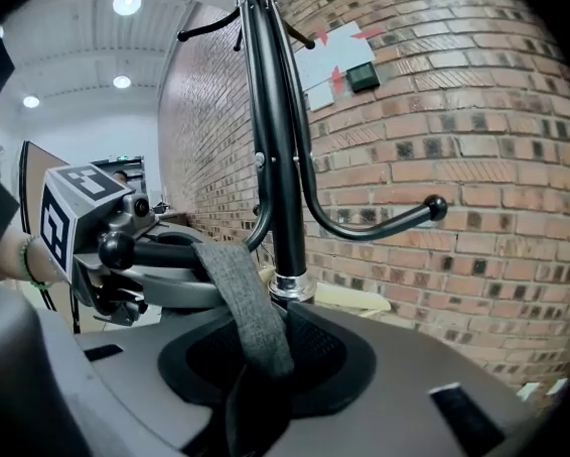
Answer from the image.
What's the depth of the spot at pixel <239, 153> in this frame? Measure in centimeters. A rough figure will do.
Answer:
The depth is 80cm.
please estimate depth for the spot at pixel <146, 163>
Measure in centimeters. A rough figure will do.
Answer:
363cm.
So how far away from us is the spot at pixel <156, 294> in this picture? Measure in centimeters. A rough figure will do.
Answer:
Around 8cm.
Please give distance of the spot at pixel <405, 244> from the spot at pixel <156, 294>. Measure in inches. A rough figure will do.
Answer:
Straight line: 21in.
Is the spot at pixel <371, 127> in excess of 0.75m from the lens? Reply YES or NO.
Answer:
NO
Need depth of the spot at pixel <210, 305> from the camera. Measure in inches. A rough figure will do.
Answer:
About 4in from the camera.
